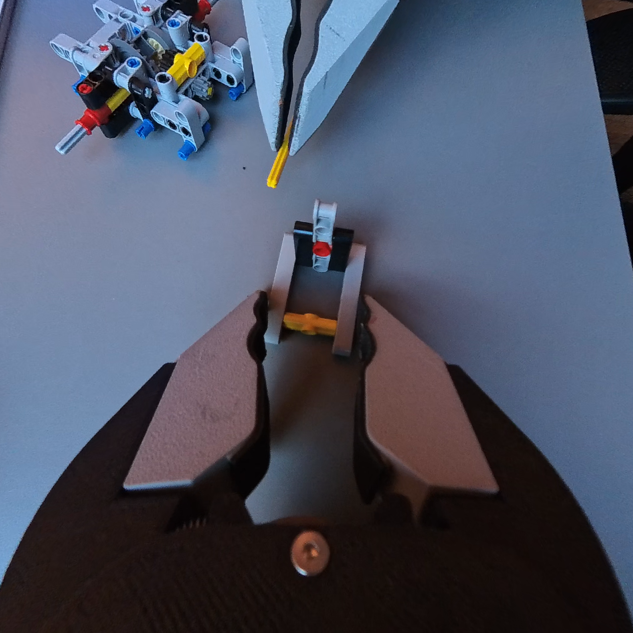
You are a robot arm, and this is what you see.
The distance from the camera to pixel (x=91, y=472) is 63 millimeters.
From where the picture was taken, pixel (x=162, y=439) is about 70 millimeters away.
Between pixel (x=42, y=178) and pixel (x=515, y=111), the more distant from the lens is pixel (x=515, y=111).
The depth at pixel (x=126, y=433) is 71 millimeters.
Looking at pixel (x=428, y=92) and pixel (x=316, y=57), what sits nearer the lens is pixel (x=316, y=57).
The distance of pixel (x=428, y=92) from pixel (x=126, y=433) is about 230 millimeters.
